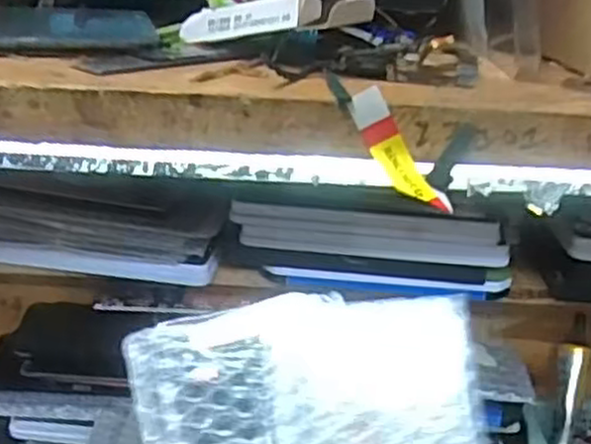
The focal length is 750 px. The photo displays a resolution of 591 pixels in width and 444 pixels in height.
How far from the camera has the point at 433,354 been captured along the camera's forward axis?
31.3cm

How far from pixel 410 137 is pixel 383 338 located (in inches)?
4.74

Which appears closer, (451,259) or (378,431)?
(378,431)

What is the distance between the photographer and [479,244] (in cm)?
49.1

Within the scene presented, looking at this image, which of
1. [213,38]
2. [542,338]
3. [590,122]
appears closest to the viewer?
[590,122]

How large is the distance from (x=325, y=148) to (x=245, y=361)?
0.117 metres

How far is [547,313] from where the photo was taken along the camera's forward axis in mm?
596

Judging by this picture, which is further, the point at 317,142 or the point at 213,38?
the point at 213,38

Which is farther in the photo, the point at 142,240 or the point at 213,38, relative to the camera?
the point at 142,240

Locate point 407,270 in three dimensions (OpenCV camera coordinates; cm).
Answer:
(7.5, 3.2, 50.3)

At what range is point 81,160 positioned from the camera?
28.4 cm

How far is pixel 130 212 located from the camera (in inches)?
19.28

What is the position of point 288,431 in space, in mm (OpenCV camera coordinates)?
(-3, 80, 290)

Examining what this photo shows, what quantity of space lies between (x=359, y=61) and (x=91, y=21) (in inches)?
4.73

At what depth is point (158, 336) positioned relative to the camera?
0.969 ft

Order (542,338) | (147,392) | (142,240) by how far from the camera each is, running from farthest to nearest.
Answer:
1. (542,338)
2. (142,240)
3. (147,392)

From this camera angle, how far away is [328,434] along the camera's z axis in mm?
293

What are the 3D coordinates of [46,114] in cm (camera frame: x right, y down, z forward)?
(-7.0, -3.0, 21.1)

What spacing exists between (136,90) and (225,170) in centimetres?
7.9

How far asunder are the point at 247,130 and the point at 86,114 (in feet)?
0.149

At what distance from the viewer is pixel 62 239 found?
49.9 centimetres

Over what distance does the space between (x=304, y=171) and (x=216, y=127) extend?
0.259 ft

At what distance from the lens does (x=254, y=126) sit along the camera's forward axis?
0.213 metres
